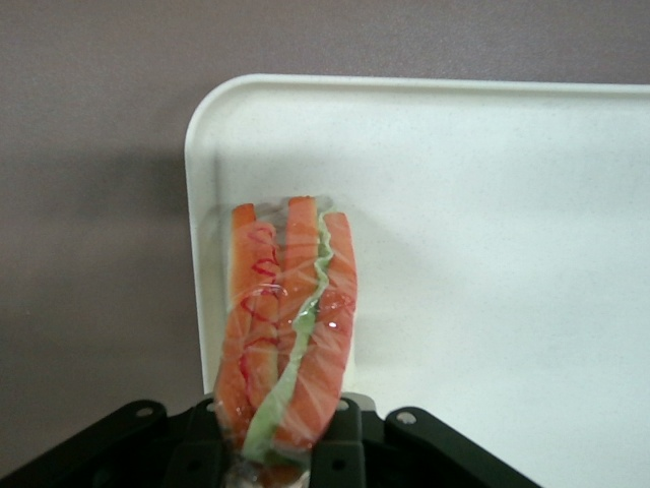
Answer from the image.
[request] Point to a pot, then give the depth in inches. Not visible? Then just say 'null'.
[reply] null
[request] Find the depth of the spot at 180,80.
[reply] 6.8 inches
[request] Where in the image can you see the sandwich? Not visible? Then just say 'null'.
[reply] 289,325
